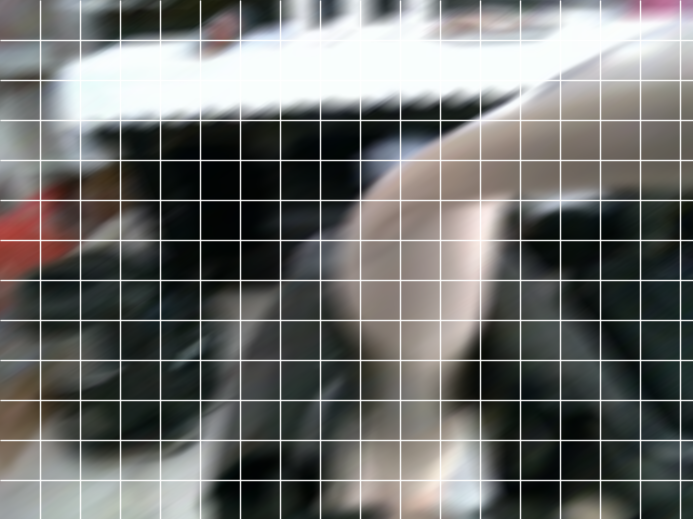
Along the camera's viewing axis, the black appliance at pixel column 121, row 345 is 791 mm out.
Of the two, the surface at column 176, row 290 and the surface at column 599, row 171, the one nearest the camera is the surface at column 599, row 171.
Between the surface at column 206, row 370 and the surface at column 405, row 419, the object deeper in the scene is the surface at column 206, row 370.
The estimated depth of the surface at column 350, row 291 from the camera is 62 mm.
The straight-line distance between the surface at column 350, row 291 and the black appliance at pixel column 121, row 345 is 855 mm.
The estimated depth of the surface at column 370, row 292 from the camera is 60 mm.
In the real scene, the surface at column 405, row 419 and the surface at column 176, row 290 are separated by 867 mm, point to point.
